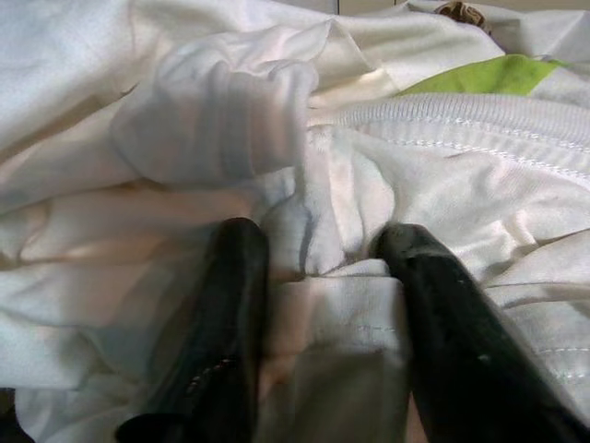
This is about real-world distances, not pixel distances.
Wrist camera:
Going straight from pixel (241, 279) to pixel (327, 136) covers 1.8 in.
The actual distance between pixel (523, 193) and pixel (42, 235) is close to 5.1 in.
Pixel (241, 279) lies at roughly 2.8 in from the camera.
